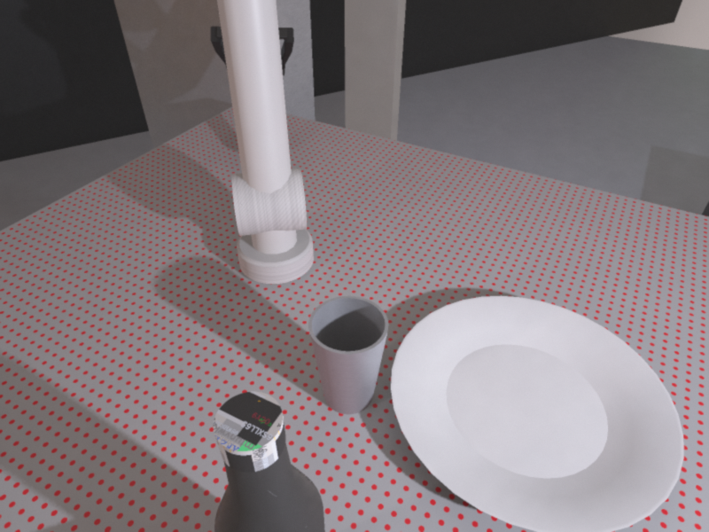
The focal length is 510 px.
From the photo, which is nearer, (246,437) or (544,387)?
(246,437)

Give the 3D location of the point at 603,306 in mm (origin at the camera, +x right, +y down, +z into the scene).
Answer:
(299, 48, 609)

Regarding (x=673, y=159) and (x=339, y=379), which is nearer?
(x=339, y=379)

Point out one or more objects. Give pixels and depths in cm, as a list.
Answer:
- cup [348, 333]: 49.4 cm
- plate [537, 415]: 48.7 cm

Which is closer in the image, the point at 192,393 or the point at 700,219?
the point at 192,393

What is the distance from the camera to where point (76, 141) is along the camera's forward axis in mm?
2391

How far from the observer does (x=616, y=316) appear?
59.6 centimetres

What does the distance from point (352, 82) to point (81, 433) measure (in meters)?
1.760

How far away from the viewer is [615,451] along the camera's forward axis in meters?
0.455

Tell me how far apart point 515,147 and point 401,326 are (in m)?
2.069

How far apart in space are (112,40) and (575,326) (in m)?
2.378

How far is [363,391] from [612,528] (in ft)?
0.729

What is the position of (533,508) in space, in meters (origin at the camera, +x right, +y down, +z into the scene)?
(0.143, 0.194, 0.406)

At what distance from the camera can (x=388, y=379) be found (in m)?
0.524

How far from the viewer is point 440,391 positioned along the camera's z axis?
0.505m

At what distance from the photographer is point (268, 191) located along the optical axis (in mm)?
573

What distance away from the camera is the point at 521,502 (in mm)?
411

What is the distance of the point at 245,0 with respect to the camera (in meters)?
0.470
